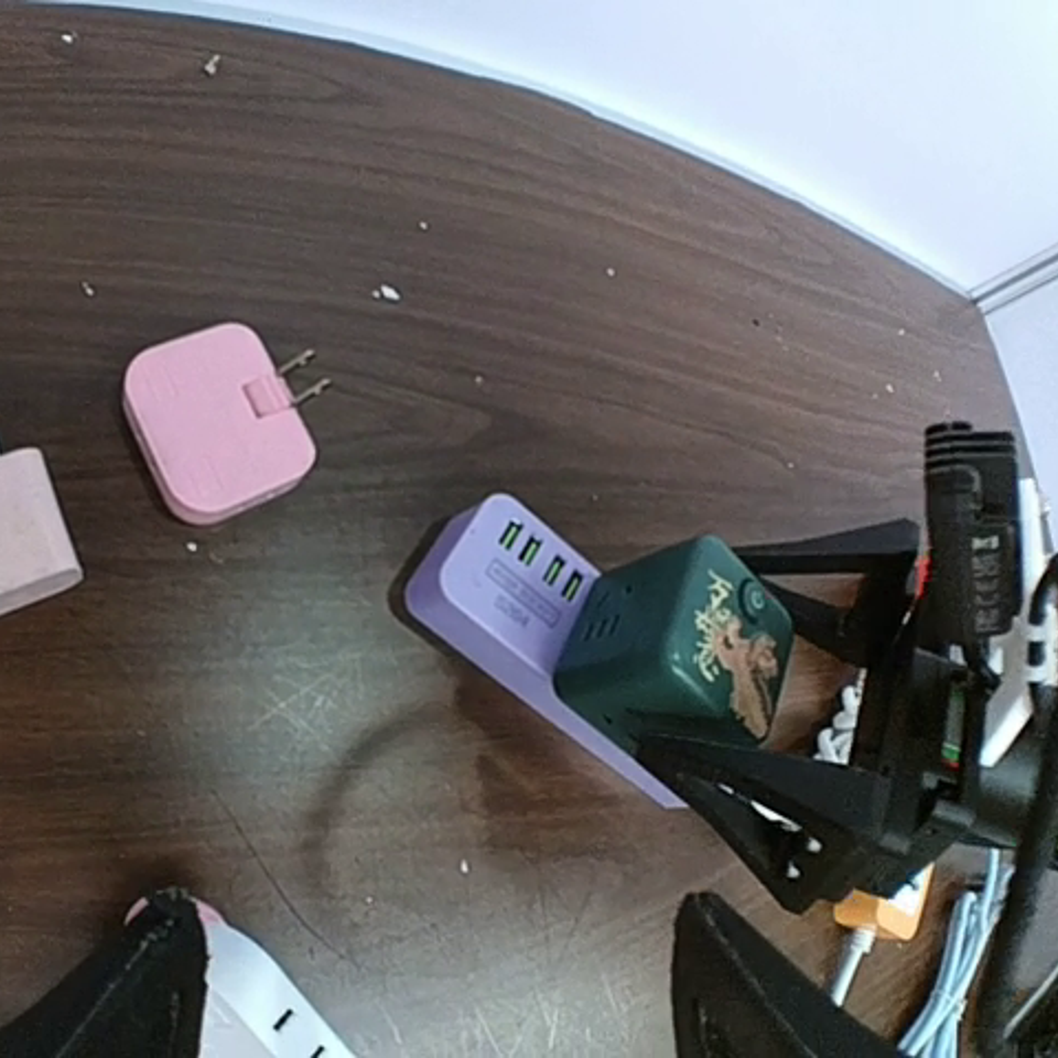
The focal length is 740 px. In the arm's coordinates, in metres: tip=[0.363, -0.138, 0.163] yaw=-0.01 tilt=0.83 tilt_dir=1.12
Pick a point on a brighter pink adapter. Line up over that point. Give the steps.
Brighter pink adapter: at (208, 402)
Where the gripper would land: (242, 837)
Offset right in the picture ≈ -0.025 m
Offset up in the picture ≈ 0.146 m
Picture right, in the arm's axes = (cos(yaw), sin(yaw)) = (cos(-0.01), sin(-0.01)) = (1.000, -0.010)
Picture up, in the arm's axes = (-sin(yaw), cos(yaw)) = (0.010, 1.000)
Move = offset right · picture right + offset up · picture up = -0.025 · (1.000, -0.010) + 0.146 · (0.010, 1.000) = (-0.024, 0.146) m
Goal = tip + move = (0.363, -0.138) + (-0.024, 0.146) = (0.339, 0.008) m
Distance to move = √((-0.024)² + 0.146²) = 0.148 m
Lined up to begin with (within 0.02 m)? 0.148 ≥ 0.02, so no
